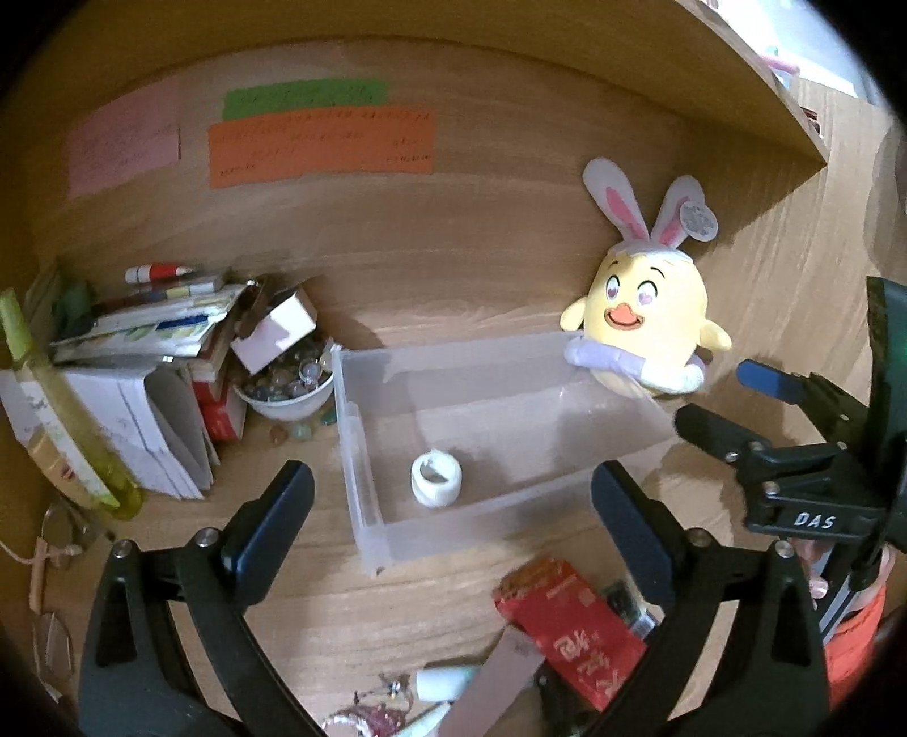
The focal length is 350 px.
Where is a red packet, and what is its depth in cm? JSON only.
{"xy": [567, 624], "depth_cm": 16.5}
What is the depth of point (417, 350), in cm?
29.7
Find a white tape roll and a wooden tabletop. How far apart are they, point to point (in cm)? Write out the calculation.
White tape roll: at (435, 478), depth ≈ 25.9 cm
Wooden tabletop: at (318, 579), depth ≈ 20.0 cm
Gap in the image plane ≈ 10.4 cm
Depth gap = 25.9 - 20.0 = 5.9 cm
Distance = √(gap in the image plane² + depth gap²) = √(10.4² + 5.9²) = 12.0 cm
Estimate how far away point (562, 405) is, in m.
0.370
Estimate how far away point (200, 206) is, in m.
0.231
